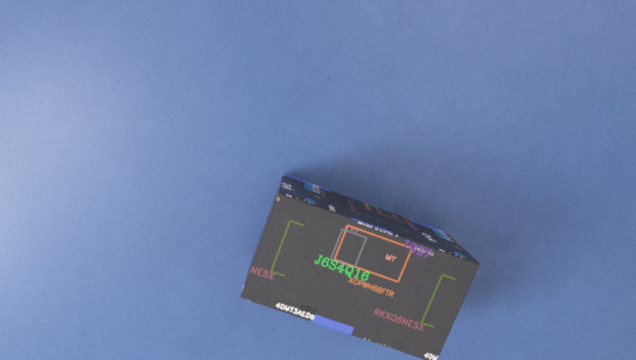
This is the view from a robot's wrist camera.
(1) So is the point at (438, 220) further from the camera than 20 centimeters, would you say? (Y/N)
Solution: Y
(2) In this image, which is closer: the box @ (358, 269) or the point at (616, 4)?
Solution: box @ (358, 269)
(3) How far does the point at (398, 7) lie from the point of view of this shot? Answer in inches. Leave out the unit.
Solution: 12.1
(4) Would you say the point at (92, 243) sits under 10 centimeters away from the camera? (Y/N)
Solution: N
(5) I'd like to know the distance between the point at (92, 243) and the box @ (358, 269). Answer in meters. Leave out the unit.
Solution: 0.182
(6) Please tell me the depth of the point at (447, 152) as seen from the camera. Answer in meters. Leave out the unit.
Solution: 0.324
